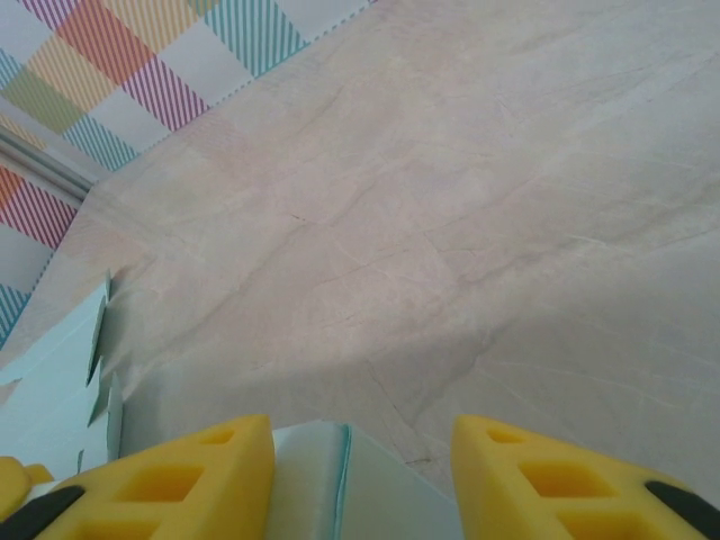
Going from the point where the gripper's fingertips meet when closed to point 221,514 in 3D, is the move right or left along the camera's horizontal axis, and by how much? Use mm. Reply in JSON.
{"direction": "left", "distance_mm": 20}

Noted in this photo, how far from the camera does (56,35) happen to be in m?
0.54

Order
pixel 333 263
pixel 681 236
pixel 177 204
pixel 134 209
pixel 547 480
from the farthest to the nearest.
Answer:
pixel 134 209 → pixel 177 204 → pixel 333 263 → pixel 681 236 → pixel 547 480

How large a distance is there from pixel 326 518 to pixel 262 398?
6.95 inches

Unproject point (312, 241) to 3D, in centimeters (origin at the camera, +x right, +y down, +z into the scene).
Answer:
(-2.9, -2.0, 30.0)

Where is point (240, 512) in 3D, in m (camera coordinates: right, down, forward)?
(-0.018, 0.039, 0.071)

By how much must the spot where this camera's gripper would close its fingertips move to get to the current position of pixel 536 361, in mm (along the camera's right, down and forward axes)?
(71, 1, 82)

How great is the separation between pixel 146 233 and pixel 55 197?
0.40 metres

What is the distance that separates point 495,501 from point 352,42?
1.432 ft

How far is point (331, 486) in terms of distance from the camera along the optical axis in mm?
91

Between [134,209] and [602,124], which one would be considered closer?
[602,124]

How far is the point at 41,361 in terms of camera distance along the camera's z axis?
1.550 feet

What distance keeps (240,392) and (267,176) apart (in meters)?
0.20

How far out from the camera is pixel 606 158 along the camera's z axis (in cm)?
20.1

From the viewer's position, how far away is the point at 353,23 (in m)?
0.44

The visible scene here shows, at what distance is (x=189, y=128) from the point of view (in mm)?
580

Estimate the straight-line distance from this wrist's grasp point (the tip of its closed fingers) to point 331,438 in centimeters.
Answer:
1.1

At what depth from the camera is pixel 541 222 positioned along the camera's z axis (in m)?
0.20

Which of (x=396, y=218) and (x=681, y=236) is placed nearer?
(x=681, y=236)

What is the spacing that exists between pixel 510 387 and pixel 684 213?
0.313 ft

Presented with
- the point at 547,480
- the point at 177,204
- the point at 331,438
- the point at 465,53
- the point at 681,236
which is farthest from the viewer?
the point at 177,204

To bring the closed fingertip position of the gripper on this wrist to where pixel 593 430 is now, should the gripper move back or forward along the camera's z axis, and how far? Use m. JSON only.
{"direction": "forward", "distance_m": 0.059}

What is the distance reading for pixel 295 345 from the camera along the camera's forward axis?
0.26 m

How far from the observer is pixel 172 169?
1.762ft

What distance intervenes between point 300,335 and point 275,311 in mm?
35

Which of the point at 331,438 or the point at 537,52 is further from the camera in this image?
the point at 537,52

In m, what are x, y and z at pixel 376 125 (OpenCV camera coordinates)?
(0.016, -0.108, 0.325)
